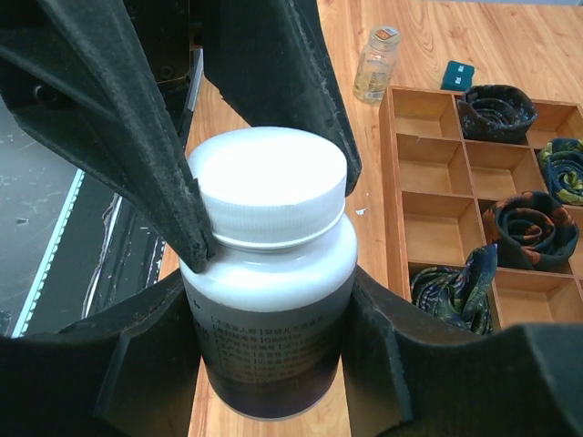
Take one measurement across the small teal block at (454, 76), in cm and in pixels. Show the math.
Physical size ≈ 4.1 cm
Edge pixels: (445, 74), (472, 81)
Size in pixels = √((472 − 445)² + (81 − 74)²) = 28 px
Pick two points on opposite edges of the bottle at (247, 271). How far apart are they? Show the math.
Physical size ≈ 4.6 cm
Edge pixels: (179, 266), (353, 280)
Size in pixels = √((353 − 179)² + (280 − 266)²) = 175 px
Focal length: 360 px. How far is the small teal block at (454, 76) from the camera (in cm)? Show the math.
Distance from the camera = focal length × physical size / size in pixels = 360 × 4.1 / 28 = 52.7 cm
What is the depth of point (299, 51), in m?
0.089
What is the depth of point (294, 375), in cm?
10.1
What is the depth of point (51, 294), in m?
0.362
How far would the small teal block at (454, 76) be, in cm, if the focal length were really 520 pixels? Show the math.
Distance from the camera = focal length × physical size / size in pixels = 520 × 4.1 / 28 = 76.1 cm
